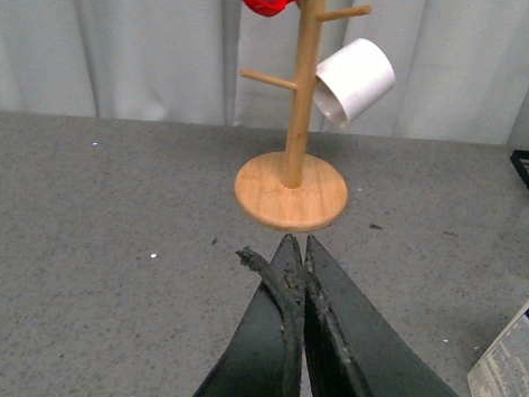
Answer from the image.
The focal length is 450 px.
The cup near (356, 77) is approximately 6.4 cm in width.
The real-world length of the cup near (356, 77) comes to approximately 9.1 cm.
